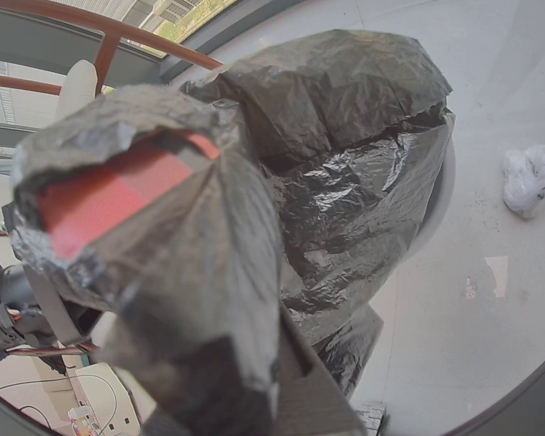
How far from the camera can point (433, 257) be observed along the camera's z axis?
371mm

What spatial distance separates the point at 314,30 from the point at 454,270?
616mm

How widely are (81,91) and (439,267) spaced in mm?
642

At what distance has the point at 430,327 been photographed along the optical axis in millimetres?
380

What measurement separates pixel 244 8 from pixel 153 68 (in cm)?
48.2

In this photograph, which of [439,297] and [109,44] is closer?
[109,44]

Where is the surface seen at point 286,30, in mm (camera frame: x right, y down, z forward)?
(46, -491, 473)

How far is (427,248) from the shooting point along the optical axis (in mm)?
381

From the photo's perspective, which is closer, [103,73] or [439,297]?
[103,73]

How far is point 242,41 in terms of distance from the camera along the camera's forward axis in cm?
55.5

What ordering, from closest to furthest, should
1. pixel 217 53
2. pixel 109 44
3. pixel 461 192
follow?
pixel 109 44
pixel 461 192
pixel 217 53

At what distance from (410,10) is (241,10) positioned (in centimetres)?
46.5

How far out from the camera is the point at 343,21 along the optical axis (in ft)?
1.29

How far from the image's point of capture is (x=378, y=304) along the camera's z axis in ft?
1.43

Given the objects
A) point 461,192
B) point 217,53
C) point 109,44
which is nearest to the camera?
point 109,44

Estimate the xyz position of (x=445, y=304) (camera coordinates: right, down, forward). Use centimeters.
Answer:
(32.2, 17.2, 36.2)

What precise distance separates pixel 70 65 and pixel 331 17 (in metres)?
0.84

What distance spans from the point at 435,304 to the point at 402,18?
57.6cm

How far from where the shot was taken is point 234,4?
19.60 inches

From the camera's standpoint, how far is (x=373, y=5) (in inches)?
13.59

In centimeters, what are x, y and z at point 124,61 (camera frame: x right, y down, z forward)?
(-56.3, -57.7, 61.7)

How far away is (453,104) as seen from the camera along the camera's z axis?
1.040 feet
